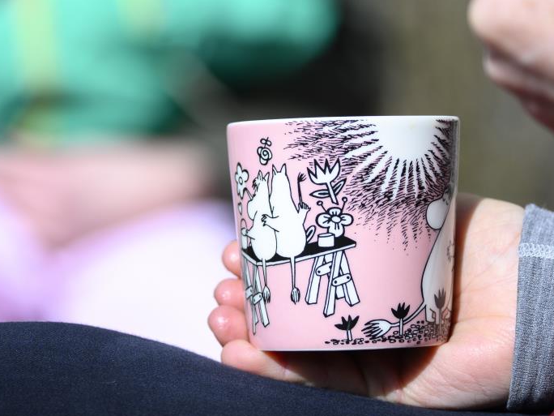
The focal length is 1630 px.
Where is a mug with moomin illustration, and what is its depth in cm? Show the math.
Pixel: (344, 228)
Endpoints: (336, 119), (355, 345)
Span in pixels = sqrt((355 - 336)**2 + (345 - 119)**2) = 227 px
Actual span ~ 8.1 cm
Depth = focal length * actual span / span in pixels = 1630 * 8.1 / 227 = 58.2 cm
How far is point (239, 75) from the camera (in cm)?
116.6
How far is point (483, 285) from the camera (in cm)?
62.2
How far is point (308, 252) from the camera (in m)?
0.58
